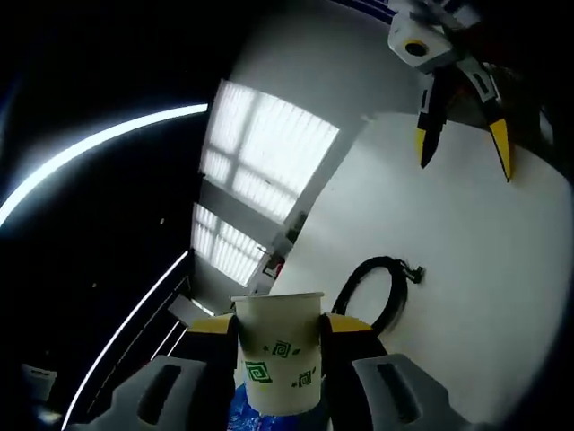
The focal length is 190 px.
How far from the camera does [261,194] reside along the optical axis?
2.797 meters

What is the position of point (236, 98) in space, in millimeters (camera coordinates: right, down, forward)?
(-613, -1689, 1995)

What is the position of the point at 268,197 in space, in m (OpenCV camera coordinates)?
(-0.221, -0.461, 2.781)

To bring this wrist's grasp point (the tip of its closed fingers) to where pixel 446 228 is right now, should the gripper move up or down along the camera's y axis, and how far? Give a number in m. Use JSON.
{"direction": "up", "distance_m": 0.050}

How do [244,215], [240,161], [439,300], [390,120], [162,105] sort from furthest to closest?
[244,215], [240,161], [162,105], [390,120], [439,300]

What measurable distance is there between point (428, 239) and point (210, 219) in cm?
387.9

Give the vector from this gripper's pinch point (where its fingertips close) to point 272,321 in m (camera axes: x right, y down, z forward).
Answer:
(-0.004, 0.003, -0.026)

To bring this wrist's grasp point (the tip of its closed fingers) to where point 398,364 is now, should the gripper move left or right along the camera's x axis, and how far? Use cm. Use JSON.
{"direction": "right", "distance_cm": 4.6}

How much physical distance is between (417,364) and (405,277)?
9.9 cm

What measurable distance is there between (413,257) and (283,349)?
0.182 meters

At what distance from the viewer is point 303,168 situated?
7.545ft

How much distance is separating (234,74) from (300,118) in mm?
1088

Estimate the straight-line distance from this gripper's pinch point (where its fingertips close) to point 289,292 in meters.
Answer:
0.611

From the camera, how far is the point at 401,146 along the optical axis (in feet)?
1.288

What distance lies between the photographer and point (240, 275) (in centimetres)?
446.2

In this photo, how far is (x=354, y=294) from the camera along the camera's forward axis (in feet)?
0.887

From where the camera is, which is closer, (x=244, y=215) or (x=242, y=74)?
(x=242, y=74)

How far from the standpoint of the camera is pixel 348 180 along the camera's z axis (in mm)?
857

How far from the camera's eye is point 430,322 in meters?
0.111

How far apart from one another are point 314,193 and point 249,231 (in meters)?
1.451

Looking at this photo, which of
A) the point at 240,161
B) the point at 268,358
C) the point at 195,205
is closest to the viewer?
the point at 268,358

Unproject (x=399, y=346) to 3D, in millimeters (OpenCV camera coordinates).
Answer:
(108, 110, 127)

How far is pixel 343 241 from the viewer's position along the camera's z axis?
1.544ft

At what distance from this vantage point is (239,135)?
2.321 m

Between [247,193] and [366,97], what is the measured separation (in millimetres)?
2161

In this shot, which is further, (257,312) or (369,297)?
(369,297)

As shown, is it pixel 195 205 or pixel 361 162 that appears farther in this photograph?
pixel 195 205
